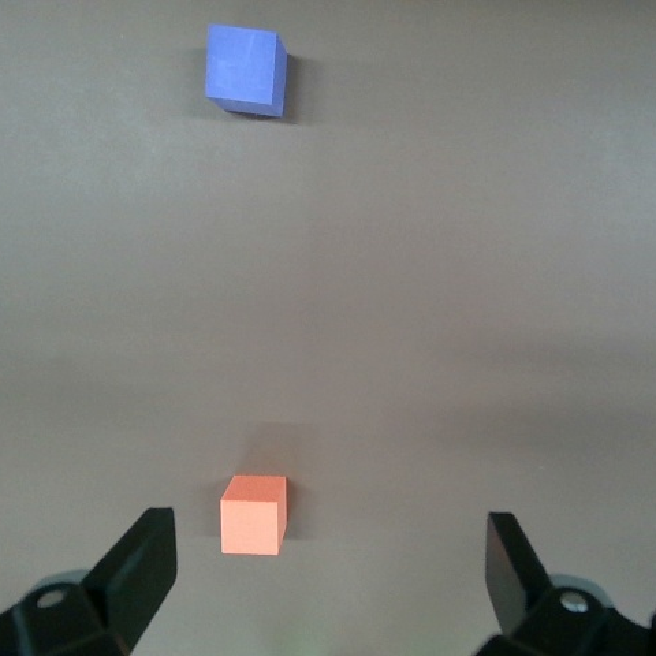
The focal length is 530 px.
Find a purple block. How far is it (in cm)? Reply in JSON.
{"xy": [246, 71], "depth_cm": 46.3}
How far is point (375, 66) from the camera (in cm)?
51.9
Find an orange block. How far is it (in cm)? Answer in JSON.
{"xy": [254, 514], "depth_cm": 55.6}
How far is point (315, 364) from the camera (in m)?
0.583
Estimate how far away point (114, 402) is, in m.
0.589
